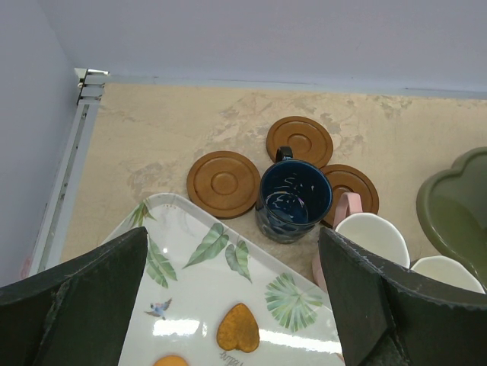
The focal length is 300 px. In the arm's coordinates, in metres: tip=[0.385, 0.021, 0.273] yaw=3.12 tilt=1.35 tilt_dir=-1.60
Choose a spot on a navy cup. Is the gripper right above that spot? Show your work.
Navy cup: pixel (294, 196)
Going straight down, the gripper lands at: (225, 304)
Offset right in the image ≈ 0.092 m
Offset up in the image ≈ 0.138 m
Image right, in the arm's axes = (cos(yaw), sin(yaw)) = (cos(3.12), sin(3.12)) = (-1.000, 0.022)
Image up, in the arm's axes = (-sin(yaw), cos(yaw)) = (-0.022, -1.000)
Move = offset right × image right + offset up × image up = 0.092 × (-1.000, 0.022) + 0.138 × (-0.022, -1.000) = (-0.095, -0.136) m
New position = tip + move = (0.385, 0.021) + (-0.095, -0.136) = (0.290, -0.115) m
Length of the move = √((-0.095)² + (-0.136)²) = 0.166 m
Lined up (within 0.02 m)? 0.166 ≥ 0.02, so no
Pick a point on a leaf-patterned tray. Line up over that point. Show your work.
Leaf-patterned tray: pixel (203, 270)
Going straight down, the gripper lands at: (225, 304)
Offset right in the image ≈ -0.029 m
Offset up in the image ≈ 0.040 m
Image right, in the arm's axes = (cos(yaw), sin(yaw)) = (cos(3.12), sin(3.12)) = (-1.000, 0.022)
Image up, in the arm's axes = (-sin(yaw), cos(yaw)) = (-0.022, -1.000)
Move = offset right × image right + offset up × image up = -0.029 × (-1.000, 0.022) + 0.040 × (-0.022, -1.000) = (0.028, -0.041) m
New position = tip + move = (0.385, 0.021) + (0.028, -0.041) = (0.413, -0.020) m
Length of the move = √(0.028² + (-0.041)²) = 0.050 m
Lined up before the move (within 0.02 m)? 0.050 ≥ 0.02, so no
